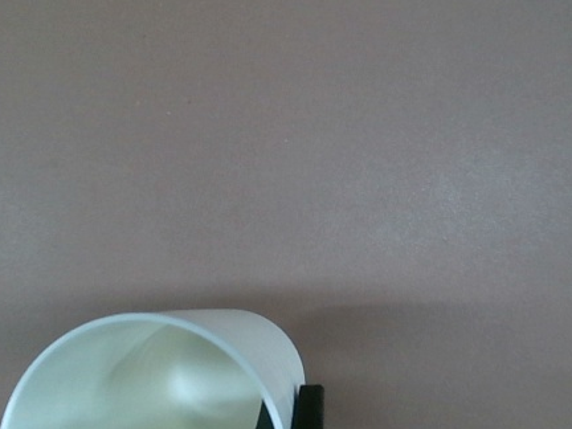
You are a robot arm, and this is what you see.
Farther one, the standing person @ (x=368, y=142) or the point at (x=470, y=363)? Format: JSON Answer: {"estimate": null}
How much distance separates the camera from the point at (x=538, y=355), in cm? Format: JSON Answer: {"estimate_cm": 22.9}
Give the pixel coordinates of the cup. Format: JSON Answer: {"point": [127, 413]}
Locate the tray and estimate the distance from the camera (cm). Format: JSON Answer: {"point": null, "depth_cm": null}
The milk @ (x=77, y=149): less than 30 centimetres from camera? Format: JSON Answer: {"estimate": null}
